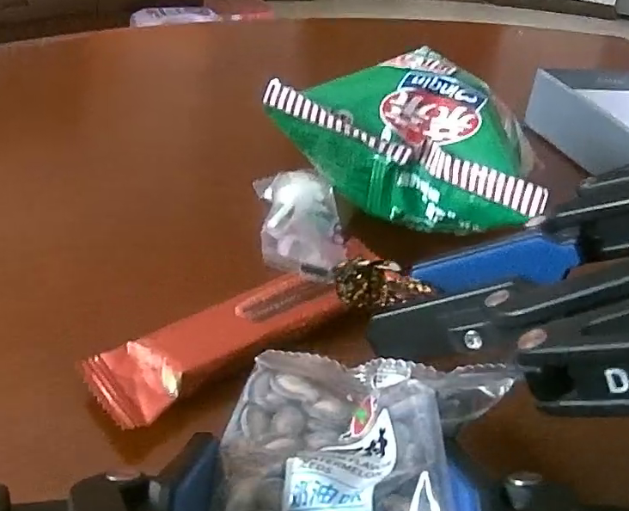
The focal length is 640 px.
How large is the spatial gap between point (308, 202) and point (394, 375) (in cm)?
11.3

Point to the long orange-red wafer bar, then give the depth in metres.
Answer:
[223, 342], 0.205 metres

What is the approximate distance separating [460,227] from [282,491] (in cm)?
14.4

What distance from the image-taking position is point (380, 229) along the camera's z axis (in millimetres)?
288

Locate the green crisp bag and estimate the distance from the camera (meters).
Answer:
(408, 153), 0.236 meters

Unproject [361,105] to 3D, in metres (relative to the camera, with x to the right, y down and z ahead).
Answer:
(0.018, -0.059, 0.244)

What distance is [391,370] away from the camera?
168 mm

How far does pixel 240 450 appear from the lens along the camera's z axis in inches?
5.87

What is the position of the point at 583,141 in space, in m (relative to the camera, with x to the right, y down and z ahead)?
(0.165, -0.072, 0.365)

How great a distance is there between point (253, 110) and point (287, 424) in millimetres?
255

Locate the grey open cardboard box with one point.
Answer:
(623, 114)

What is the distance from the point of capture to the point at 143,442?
182mm

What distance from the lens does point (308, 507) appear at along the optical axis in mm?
127

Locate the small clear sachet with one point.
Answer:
[301,222]

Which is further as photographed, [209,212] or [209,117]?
[209,117]

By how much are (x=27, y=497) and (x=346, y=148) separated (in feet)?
0.55

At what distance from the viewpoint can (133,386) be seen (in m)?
0.19

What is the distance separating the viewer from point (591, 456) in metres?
0.20

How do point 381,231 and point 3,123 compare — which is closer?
point 381,231

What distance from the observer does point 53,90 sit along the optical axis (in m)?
0.38

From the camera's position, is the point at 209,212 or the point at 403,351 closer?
the point at 403,351
